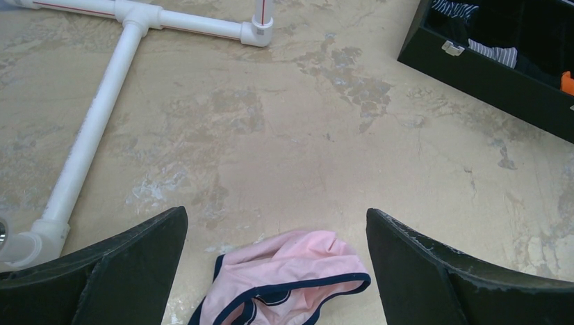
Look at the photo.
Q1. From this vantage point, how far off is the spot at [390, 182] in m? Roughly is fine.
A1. 0.44

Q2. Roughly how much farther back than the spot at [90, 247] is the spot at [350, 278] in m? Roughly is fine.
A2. 0.22

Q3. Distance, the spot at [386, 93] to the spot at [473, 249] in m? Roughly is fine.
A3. 0.27

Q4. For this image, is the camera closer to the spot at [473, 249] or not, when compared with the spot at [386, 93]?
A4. Yes.

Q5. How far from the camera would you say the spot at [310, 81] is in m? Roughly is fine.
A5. 0.49

